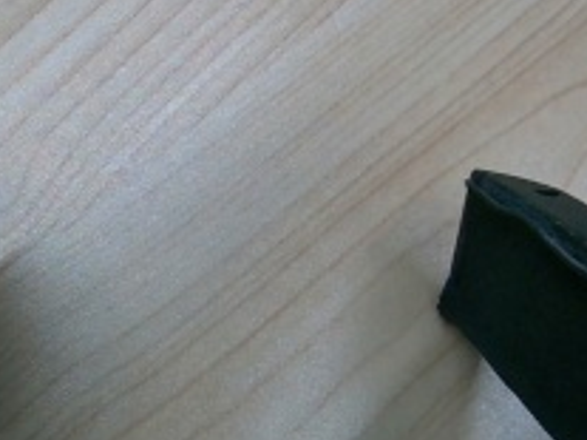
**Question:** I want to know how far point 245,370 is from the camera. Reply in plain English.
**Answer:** Around 3.8 inches.

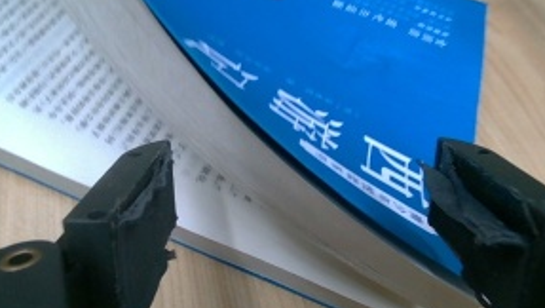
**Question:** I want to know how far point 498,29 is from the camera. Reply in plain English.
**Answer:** Around 9.7 inches.

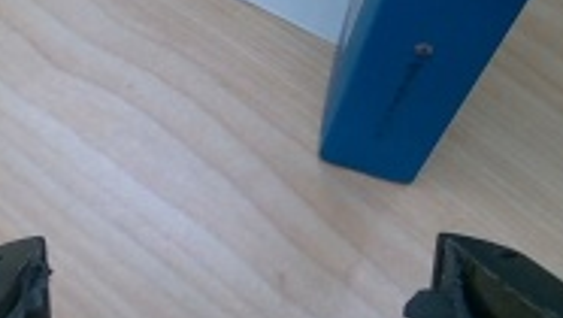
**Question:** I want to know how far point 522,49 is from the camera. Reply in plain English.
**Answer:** Around 9.5 inches.

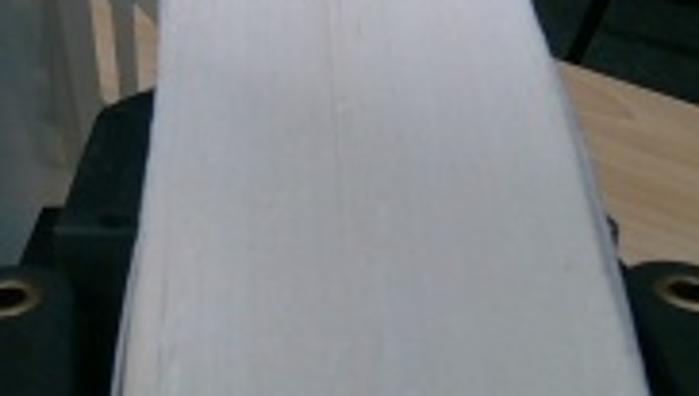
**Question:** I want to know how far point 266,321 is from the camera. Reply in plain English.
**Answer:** Around 2.7 inches.

